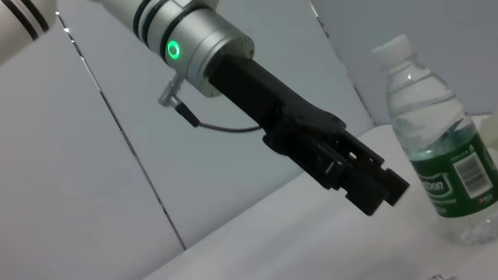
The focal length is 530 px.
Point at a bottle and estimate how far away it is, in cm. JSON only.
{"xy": [438, 136], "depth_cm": 42.1}
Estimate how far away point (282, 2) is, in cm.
95.7
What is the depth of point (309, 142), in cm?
39.2
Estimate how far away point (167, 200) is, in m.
0.853
